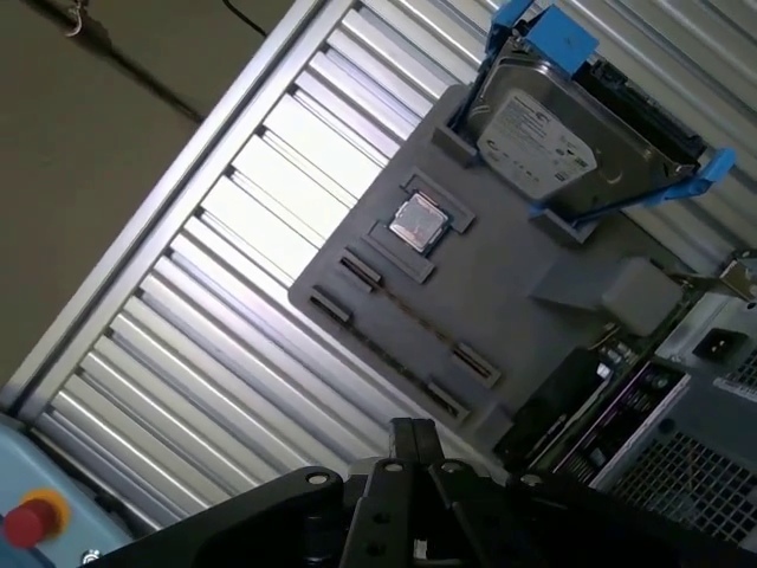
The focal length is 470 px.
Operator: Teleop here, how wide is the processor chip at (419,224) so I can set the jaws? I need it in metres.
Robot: Approximately 0.034 metres.
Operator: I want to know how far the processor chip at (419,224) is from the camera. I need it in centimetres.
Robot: Approximately 33.6 centimetres.
